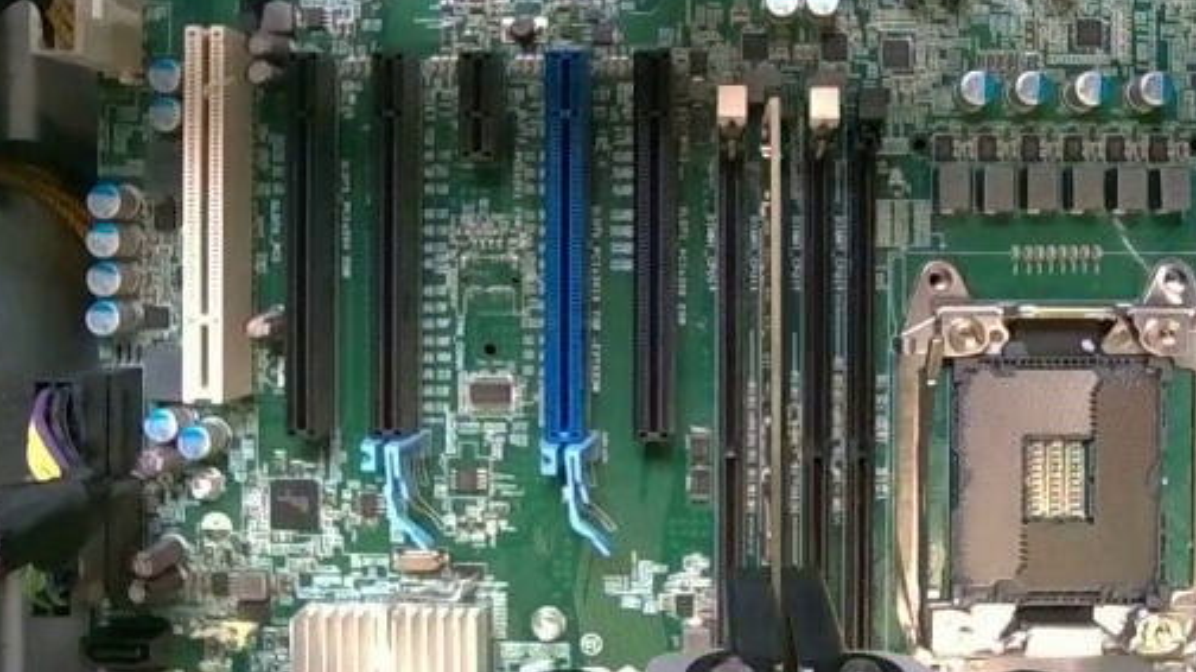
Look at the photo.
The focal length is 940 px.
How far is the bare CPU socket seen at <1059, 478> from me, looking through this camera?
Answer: Measured from the camera, the bare CPU socket seen at <1059, 478> is 22.2 cm away.
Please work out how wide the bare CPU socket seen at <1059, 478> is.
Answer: The width across the bare CPU socket seen at <1059, 478> works out to 4.8 cm.
